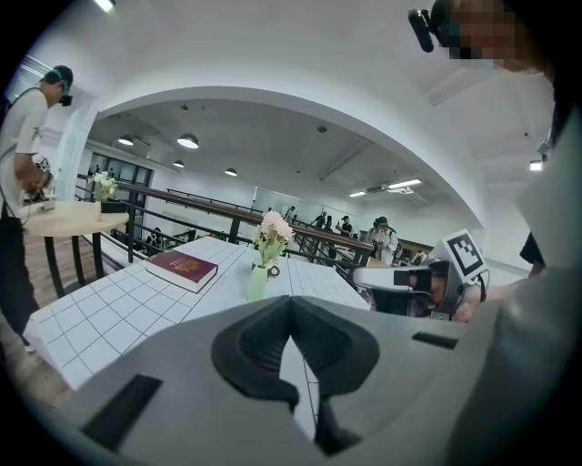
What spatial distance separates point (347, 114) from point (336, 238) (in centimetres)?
121.3

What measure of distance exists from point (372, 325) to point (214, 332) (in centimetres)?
7.2

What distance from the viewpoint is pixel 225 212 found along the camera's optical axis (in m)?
1.077

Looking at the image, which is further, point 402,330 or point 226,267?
point 226,267

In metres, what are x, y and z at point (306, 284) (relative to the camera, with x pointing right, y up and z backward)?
(0.076, -0.270, -0.657)

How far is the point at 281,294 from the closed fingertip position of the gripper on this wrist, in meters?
0.450

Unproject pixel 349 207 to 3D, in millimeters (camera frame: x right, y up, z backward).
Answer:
(2160, 874, -4854)

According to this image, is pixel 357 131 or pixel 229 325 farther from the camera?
pixel 357 131

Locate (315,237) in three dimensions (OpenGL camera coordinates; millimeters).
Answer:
(207, -58, -1197)

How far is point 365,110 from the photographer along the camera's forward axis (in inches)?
41.16

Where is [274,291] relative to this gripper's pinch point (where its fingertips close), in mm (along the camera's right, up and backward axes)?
(-78, -191, -409)

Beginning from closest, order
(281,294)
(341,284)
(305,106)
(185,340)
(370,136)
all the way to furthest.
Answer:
1. (185,340)
2. (281,294)
3. (341,284)
4. (305,106)
5. (370,136)

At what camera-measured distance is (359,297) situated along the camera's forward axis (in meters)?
0.640

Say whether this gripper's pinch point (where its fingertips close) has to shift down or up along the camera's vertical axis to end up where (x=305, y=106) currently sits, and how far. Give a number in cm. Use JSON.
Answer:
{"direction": "up", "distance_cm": 126.1}

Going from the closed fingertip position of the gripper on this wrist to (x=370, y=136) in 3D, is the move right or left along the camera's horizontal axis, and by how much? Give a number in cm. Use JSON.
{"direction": "right", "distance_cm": 86.2}

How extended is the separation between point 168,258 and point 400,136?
218.1 centimetres

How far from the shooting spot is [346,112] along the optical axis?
102.8 centimetres

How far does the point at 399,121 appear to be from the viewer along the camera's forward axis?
110.8cm

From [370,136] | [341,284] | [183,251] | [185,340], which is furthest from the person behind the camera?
[370,136]

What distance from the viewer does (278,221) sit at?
0.410 metres

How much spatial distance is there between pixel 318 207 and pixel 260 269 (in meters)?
4.503

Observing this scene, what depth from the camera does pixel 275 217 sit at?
41.7 cm

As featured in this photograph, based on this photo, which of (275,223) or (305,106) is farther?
(305,106)

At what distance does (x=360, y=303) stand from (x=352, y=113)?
1.589m

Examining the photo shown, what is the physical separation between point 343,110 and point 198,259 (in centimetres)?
162.7

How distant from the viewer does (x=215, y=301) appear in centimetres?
35.5

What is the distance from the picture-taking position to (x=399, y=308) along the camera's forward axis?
0.462ft
